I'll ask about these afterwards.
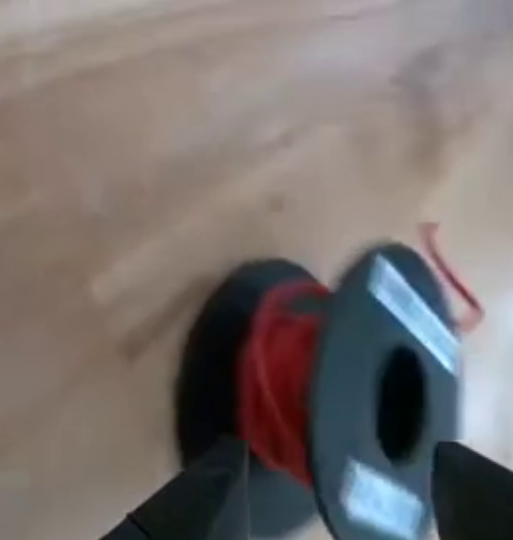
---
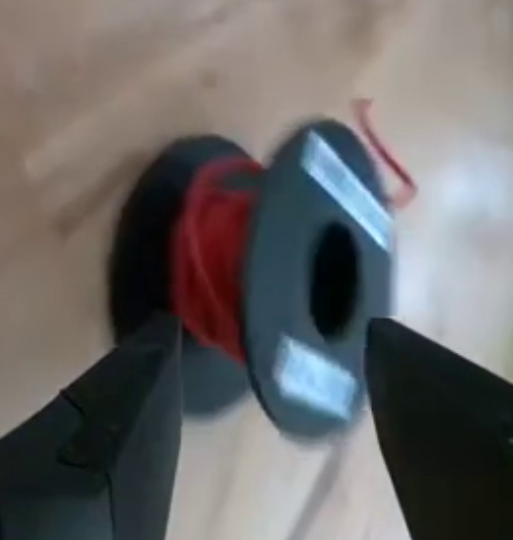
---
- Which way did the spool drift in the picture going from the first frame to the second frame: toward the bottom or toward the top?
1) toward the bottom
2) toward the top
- 2) toward the top
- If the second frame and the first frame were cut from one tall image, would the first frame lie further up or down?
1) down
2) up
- 2) up
